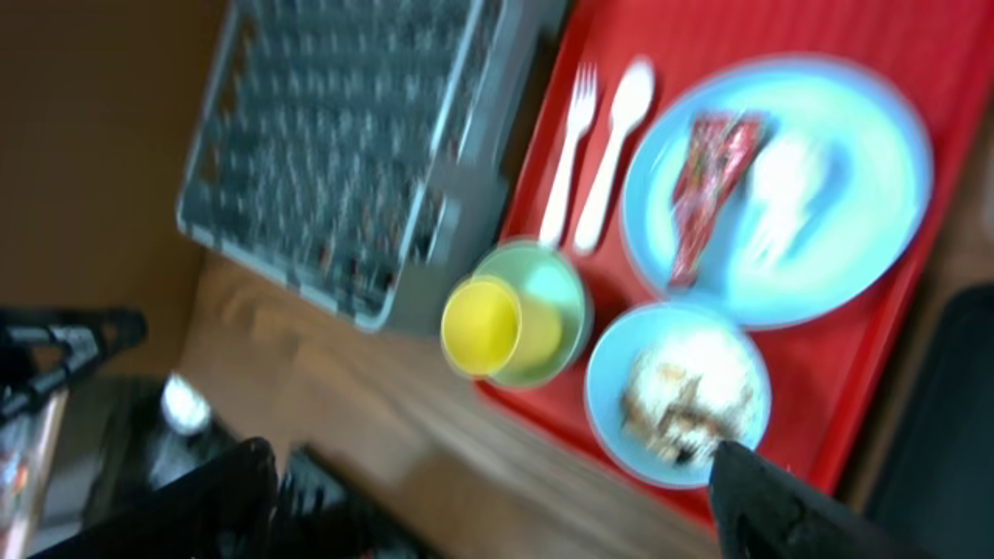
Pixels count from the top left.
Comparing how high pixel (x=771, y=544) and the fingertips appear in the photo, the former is lower.
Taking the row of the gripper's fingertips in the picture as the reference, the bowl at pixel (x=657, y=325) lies above it.
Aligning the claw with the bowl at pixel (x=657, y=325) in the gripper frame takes 4.7 inches to the right and 4.5 inches down.
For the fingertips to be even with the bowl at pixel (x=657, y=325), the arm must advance 9.9 inches.
